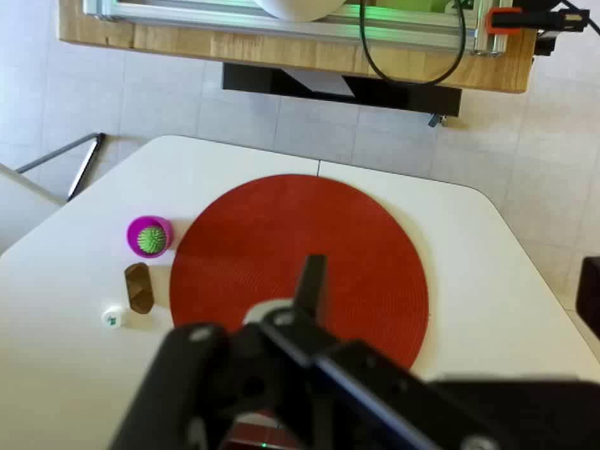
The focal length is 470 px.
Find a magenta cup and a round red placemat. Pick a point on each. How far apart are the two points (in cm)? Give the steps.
Magenta cup: pixel (149, 221), depth ≈ 65.6 cm
Round red placemat: pixel (285, 217), depth ≈ 65.9 cm
Difference across the image ≈ 19.0 cm
Depth difference = 65.9 - 65.6 = 0.3 cm
Distance = √(difference across the image² + depth difference²) = √(19.0² + 0.3²) = 19.0 cm
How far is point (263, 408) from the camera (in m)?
0.117
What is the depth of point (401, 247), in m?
0.657
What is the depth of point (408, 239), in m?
0.654
